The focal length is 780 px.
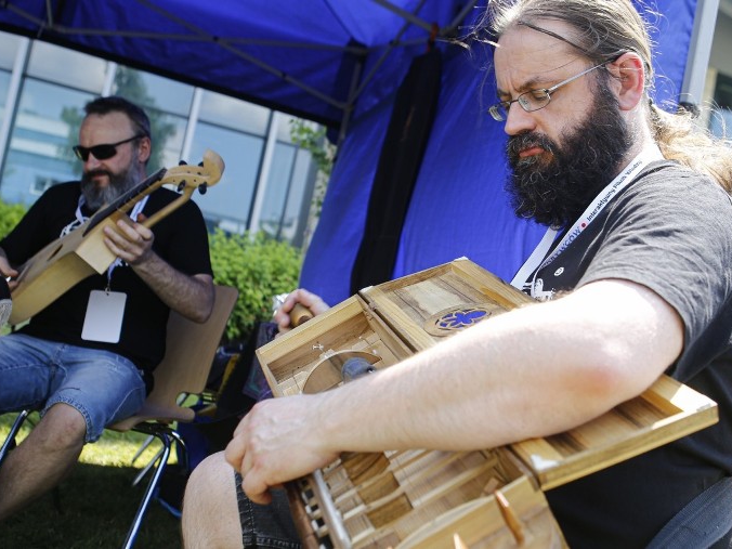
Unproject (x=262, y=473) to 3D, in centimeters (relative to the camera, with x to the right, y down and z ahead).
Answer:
(-18, 34, 133)

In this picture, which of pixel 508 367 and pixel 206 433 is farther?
pixel 206 433

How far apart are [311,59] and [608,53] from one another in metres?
4.22

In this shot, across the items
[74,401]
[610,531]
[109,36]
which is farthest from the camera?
[109,36]

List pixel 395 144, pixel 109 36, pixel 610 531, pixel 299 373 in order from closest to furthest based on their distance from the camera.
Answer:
pixel 610 531
pixel 299 373
pixel 395 144
pixel 109 36

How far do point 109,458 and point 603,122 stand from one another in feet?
12.2

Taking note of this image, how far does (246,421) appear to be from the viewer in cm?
141

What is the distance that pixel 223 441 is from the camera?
3779 millimetres

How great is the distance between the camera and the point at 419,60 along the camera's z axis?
4.62 meters

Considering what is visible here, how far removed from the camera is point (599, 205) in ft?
5.73

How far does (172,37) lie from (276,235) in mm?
7785

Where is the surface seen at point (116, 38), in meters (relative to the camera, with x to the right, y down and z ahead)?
(-1.82, -1.72, 5.65)

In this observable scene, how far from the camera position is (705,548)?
1432 mm

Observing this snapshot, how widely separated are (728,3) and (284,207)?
7.26 meters

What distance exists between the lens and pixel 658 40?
2.75 m

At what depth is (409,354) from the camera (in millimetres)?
1431

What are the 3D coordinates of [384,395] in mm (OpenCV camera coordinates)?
(29, 190, 1220)

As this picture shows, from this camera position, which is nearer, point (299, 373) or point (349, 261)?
point (299, 373)

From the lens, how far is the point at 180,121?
1232cm

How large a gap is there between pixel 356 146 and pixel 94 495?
3050mm

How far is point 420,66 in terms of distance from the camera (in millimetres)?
4589

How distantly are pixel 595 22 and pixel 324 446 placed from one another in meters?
1.25

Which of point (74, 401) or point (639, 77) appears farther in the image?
point (74, 401)
